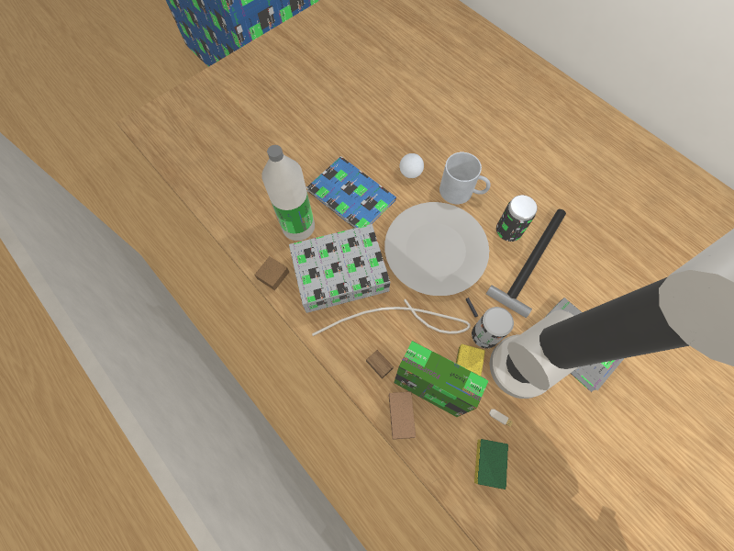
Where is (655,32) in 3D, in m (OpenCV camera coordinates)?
(0.728, -0.612, 1.095)

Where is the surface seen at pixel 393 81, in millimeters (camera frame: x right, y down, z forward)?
(82, -606, 1356)

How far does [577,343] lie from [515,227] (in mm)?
457

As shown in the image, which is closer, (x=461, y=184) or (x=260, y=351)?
(x=461, y=184)

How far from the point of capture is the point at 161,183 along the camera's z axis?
6.357 feet

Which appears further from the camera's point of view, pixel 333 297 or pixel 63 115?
pixel 63 115

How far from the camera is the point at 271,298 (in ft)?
3.557

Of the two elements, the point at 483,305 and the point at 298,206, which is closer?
the point at 298,206

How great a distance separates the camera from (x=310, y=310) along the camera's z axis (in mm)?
1062

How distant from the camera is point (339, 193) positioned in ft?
3.877

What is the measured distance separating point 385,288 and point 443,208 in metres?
0.281

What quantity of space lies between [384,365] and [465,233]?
410mm

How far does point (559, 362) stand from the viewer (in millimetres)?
754

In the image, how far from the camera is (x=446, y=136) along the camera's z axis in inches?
50.10

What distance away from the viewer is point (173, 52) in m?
2.244

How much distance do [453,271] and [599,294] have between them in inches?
14.33

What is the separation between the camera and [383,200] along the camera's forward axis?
46.13 inches
